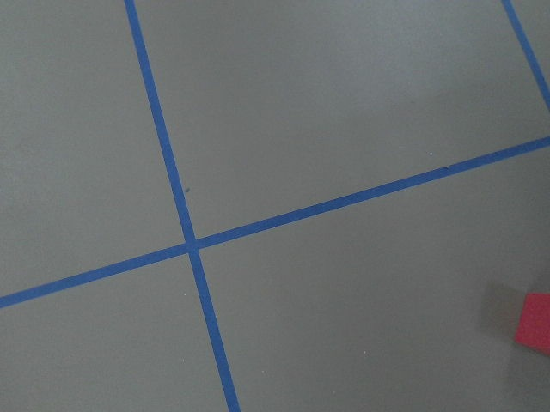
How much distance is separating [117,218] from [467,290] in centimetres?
35.1

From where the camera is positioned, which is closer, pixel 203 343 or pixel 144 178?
pixel 203 343

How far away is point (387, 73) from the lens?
16.85 inches

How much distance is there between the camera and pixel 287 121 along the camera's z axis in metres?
0.416

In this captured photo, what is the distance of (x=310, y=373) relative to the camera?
0.374 metres

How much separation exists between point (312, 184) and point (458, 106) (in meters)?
0.179

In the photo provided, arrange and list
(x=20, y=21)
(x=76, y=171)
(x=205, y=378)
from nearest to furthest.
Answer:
(x=205, y=378) → (x=76, y=171) → (x=20, y=21)

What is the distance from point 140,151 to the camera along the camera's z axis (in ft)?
1.334

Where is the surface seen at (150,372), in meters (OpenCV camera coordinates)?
(-0.115, 0.153, 0.370)

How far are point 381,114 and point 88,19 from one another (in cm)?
33.1

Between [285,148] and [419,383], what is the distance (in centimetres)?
26.2

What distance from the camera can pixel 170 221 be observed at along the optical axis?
39.5cm

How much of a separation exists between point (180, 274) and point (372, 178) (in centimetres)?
21.4

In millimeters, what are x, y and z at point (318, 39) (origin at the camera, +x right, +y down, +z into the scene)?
(47, -182, 433)

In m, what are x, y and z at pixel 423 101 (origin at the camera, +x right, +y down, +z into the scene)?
(0.157, -0.113, 0.423)

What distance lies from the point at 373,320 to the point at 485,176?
7.42 inches

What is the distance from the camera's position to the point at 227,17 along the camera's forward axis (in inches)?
17.12

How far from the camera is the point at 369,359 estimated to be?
377 millimetres

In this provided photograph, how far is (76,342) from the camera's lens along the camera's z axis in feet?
1.225

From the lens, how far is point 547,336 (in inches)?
13.83

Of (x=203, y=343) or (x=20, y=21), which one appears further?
(x=20, y=21)

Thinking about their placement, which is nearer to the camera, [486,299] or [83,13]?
[486,299]

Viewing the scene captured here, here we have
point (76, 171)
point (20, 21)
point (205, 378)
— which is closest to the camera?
point (205, 378)
